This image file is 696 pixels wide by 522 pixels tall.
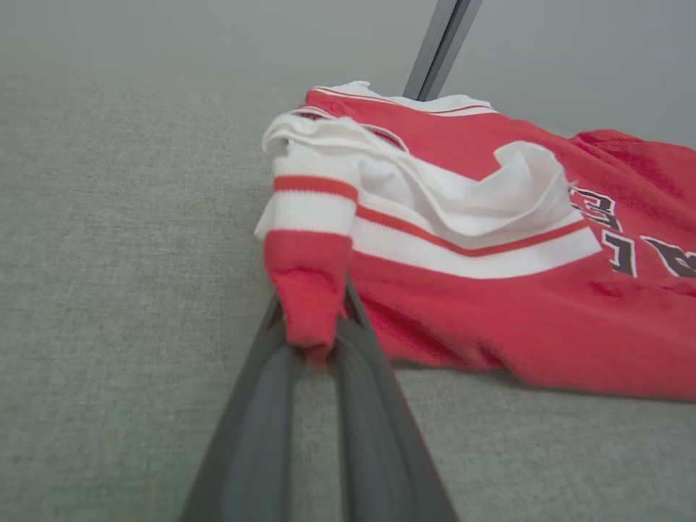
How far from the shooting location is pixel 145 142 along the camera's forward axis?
0.178 meters

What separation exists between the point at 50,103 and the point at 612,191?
0.372 metres

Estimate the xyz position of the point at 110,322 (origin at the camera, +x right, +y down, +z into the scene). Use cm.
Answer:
(-7.8, 2.0, 11.1)

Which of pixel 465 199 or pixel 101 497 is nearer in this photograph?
pixel 101 497

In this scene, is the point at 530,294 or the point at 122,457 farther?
the point at 530,294

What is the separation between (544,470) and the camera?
0.383 feet

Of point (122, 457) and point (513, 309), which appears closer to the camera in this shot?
point (122, 457)

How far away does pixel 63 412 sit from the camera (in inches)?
3.62

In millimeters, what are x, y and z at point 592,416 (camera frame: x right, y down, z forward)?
(89, 57, 133)

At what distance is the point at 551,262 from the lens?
148mm

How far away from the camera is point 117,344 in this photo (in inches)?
4.22

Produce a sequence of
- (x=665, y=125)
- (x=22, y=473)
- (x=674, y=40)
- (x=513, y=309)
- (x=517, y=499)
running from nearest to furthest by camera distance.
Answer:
(x=22, y=473)
(x=517, y=499)
(x=513, y=309)
(x=674, y=40)
(x=665, y=125)

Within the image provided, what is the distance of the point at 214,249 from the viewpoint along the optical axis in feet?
0.461

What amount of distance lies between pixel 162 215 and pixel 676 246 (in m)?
0.300

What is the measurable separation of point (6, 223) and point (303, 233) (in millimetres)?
132

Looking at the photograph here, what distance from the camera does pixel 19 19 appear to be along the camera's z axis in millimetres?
417

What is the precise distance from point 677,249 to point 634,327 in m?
0.122

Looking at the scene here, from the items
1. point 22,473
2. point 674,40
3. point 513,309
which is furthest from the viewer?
point 674,40

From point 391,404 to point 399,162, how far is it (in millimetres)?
76

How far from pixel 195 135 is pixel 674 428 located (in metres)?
0.258

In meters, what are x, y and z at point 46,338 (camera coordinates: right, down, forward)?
(-0.094, 0.024, 0.103)

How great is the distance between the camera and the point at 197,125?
0.663 feet

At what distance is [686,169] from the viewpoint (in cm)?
28.9
